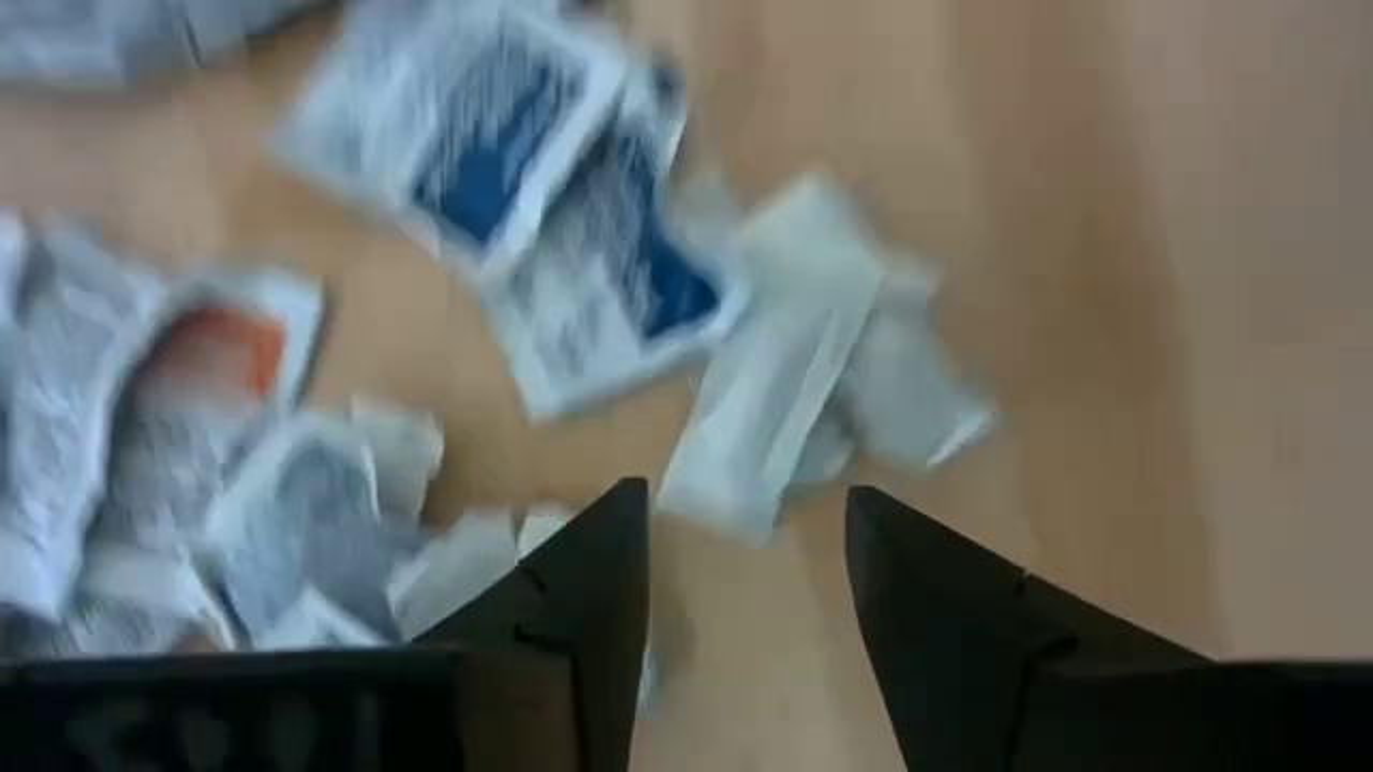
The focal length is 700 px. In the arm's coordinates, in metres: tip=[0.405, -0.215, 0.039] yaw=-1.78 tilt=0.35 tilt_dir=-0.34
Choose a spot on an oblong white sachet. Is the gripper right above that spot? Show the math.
Oblong white sachet: at (764, 408)
Where the gripper would land: (743, 495)
Error right in the picture: about 0.004 m
Error up in the picture: about 0.016 m
Picture right, in the arm's axes = (cos(yaw), sin(yaw)) = (cos(-1.78), sin(-1.78)) = (-0.208, -0.978)
Picture up, in the arm's axes = (-sin(yaw), cos(yaw)) = (0.978, -0.208)
Move = error right * picture right + error up * picture up = 0.004 * (-0.208, -0.978) + 0.016 * (0.978, -0.208) = (0.015, -0.007) m
Target = tip + move = (0.405, -0.215) + (0.015, -0.007) = (0.420, -0.222) m
Distance to move = sqrt(0.015^2 + (-0.007)^2) = 0.017 m
Lined up (within 0.02 m)? 0.017 < 0.02, so yes
